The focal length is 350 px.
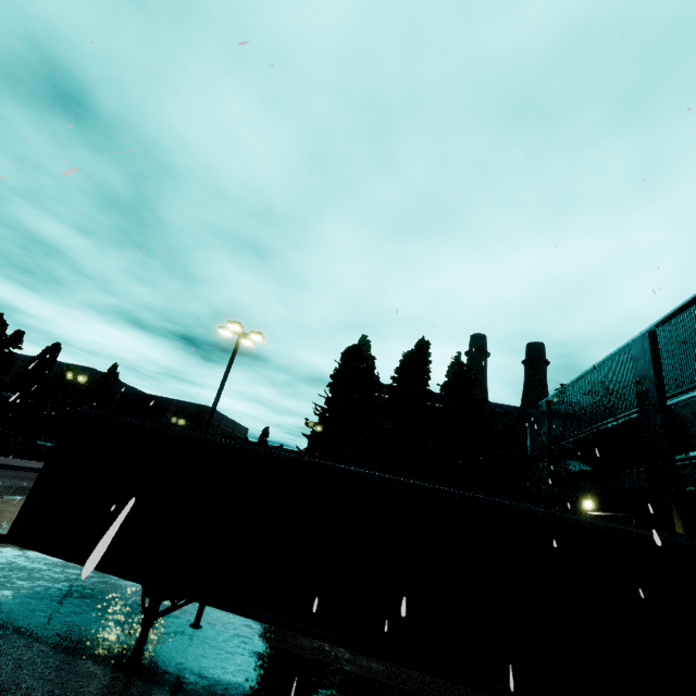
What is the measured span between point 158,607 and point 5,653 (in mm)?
1983

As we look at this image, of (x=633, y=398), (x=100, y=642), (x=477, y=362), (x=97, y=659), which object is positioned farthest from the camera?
(x=477, y=362)

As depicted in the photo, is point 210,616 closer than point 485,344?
Yes

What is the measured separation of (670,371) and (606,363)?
11.5 feet

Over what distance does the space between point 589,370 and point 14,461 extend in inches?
1592

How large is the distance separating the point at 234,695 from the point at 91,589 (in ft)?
15.8

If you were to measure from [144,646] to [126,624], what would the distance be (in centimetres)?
93

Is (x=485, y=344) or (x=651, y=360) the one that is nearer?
(x=651, y=360)

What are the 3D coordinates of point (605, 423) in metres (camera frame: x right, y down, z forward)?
(9.83, 2.89, 13.30)

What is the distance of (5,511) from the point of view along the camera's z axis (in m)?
12.2

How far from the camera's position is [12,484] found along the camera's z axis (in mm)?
19406

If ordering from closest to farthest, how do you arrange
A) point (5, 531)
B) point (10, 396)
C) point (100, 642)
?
1. point (100, 642)
2. point (5, 531)
3. point (10, 396)

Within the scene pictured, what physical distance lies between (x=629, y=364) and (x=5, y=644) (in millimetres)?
17257

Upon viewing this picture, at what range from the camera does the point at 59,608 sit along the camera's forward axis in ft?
22.2

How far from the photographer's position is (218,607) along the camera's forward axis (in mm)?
5523

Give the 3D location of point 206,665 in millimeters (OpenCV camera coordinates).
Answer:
(-2450, 5473, 6008)

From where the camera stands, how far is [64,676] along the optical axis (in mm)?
4891

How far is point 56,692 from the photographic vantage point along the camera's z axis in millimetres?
4566

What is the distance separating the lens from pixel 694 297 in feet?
31.6

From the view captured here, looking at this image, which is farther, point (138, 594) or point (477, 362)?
point (477, 362)

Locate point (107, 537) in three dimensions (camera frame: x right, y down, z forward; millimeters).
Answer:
(-603, 475, 871)

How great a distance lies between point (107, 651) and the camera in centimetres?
571

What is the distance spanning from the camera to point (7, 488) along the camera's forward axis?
17.8m
